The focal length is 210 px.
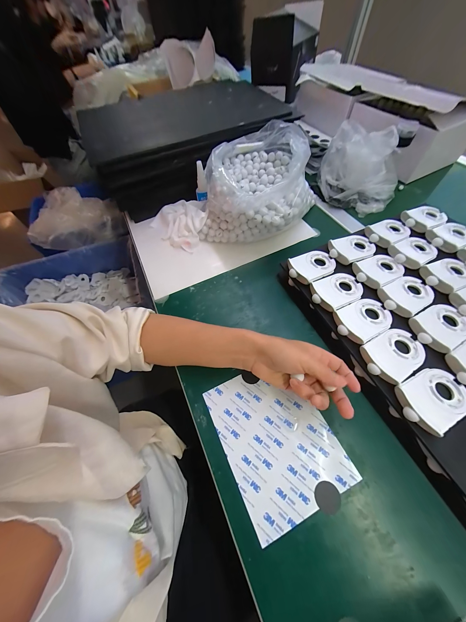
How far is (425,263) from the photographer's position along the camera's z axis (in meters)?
0.357

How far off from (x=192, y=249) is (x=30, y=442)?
0.402m

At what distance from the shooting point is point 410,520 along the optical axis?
229 mm

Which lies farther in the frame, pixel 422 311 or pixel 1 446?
pixel 422 311

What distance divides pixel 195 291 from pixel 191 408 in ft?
0.682

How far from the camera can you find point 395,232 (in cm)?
40.6

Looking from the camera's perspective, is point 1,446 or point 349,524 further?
point 349,524

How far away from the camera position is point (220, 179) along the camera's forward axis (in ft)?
1.287

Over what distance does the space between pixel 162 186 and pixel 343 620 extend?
69.5cm

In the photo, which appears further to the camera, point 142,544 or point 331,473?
point 331,473

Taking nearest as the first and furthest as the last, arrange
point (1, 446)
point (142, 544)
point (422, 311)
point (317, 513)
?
point (1, 446)
point (142, 544)
point (317, 513)
point (422, 311)

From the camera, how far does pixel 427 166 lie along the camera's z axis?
0.543 m

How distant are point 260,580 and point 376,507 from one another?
14.6 cm

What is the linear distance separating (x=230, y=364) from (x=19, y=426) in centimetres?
20.5

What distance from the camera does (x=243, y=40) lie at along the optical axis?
3.962 feet

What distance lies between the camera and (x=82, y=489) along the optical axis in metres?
0.161

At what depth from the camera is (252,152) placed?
47.9 centimetres

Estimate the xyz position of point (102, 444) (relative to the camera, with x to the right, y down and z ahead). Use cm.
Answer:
(-13.8, 14.1, 21.9)

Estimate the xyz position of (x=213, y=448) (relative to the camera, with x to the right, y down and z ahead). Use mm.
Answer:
(-25, 179, 269)

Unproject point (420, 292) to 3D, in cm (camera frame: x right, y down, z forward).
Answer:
(30.1, -2.9, 33.2)

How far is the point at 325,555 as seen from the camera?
0.712 ft

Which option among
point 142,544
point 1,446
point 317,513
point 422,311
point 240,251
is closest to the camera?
point 1,446

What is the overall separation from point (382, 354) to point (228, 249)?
1.105 ft
